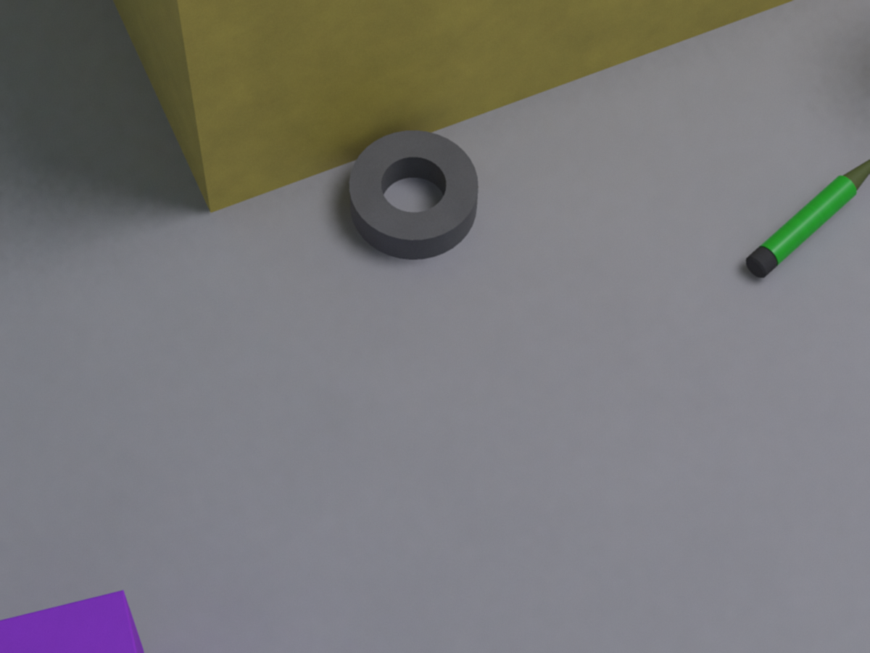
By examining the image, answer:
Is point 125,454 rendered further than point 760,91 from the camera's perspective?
No

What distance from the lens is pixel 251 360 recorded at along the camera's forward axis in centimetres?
96.6

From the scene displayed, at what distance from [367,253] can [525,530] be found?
0.164 metres

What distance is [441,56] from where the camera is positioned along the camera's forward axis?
0.974 meters

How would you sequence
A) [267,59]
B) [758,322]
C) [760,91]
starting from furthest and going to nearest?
[760,91]
[758,322]
[267,59]

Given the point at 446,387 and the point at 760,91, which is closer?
the point at 446,387

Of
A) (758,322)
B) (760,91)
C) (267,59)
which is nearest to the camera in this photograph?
(267,59)

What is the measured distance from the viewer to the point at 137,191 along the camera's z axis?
100.9 cm

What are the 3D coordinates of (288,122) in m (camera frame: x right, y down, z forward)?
(-0.070, -0.097, 0.965)

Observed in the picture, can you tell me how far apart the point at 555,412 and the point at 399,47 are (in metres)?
0.187

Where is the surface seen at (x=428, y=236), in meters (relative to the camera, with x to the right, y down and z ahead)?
(-0.003, -0.043, 0.977)

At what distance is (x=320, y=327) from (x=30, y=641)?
228 mm

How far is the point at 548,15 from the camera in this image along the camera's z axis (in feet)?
3.227

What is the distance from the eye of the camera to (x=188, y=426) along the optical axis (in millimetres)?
949

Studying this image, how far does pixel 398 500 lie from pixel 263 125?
18.9 cm

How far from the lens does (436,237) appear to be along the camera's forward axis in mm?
978

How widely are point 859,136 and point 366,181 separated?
25.4 cm

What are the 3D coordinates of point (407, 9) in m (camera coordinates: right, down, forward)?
(-0.013, -0.145, 0.929)

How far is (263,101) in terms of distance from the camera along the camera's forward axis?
3.091 ft

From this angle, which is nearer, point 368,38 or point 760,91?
point 368,38

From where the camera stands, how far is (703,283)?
989 millimetres

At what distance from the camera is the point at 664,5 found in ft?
3.349

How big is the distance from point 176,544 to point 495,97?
0.925 feet
